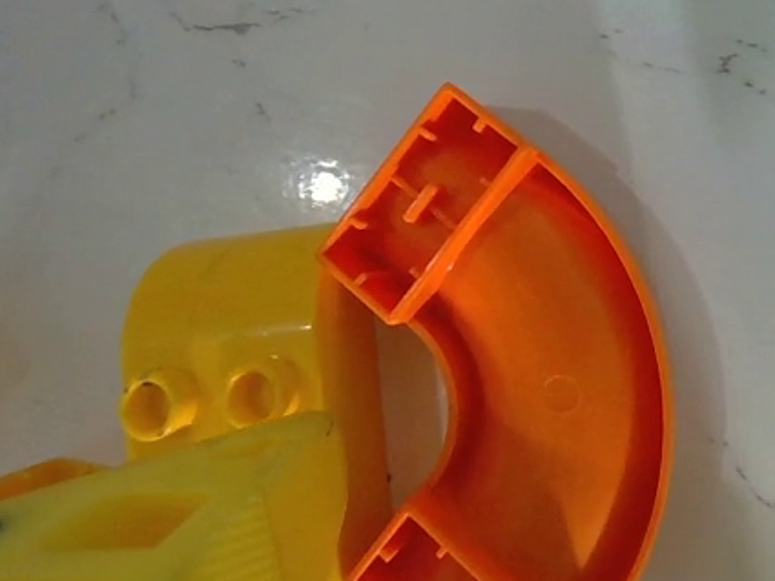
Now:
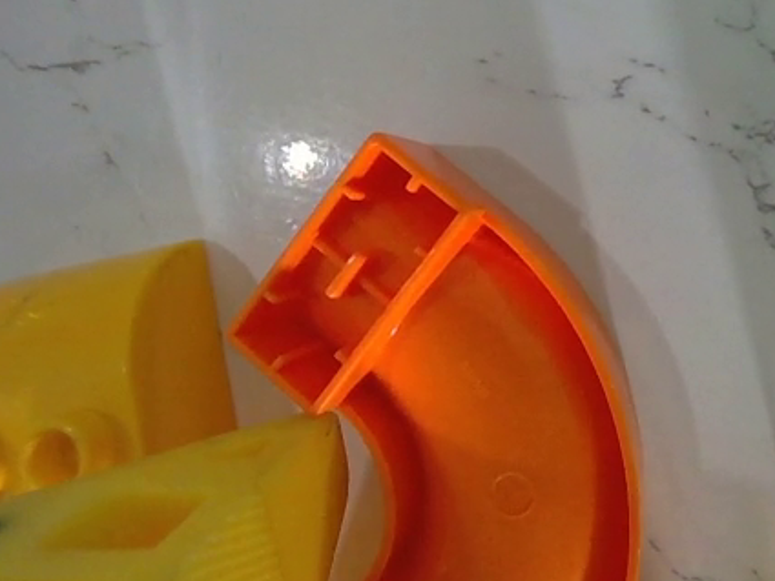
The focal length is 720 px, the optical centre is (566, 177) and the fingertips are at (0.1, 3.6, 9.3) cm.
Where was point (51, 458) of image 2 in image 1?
[242, 397]
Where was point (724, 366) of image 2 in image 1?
out of view
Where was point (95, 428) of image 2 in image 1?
[285, 374]
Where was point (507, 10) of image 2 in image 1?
out of view
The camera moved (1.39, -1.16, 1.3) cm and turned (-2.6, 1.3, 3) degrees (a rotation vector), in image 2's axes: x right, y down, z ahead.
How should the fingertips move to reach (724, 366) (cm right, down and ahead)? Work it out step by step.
Match in image 1: out of view, so can't triangulate
Estimated depth ≈ 9.6 cm
Right of the camera = (x - centre x) * depth / focal length = (724 - 566) * 9.6 / 720 = 2.1 cm
Down from the camera = (y - centre y) * depth / focal length = (366 - 177) * 9.6 / 720 = 2.5 cm
Offset = (right, down, depth) - fingertips = (2.1, 2.5, 9.6) - (0.1, 3.6, 9.3) = (2.0, -1.1, 0.3) cm
Between the fingers? maybe
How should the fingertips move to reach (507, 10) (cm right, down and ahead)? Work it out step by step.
Match in image 1: out of view, so can't triangulate
Estimated depth ≈ 10.2 cm
Right of the camera = (x - centre x) * depth / focal length = (507 - 566) * 10.2 / 720 = -0.8 cm
Down from the camera = (y - centre y) * depth / focal length = (10 - 177) * 10.2 / 720 = -2.4 cm
Offset = (right, down, depth) - fingertips = (-0.8, -2.4, 10.2) - (0.1, 3.6, 9.3) = (-0.9, -6.0, 0.9) cm
Between the fingers? no
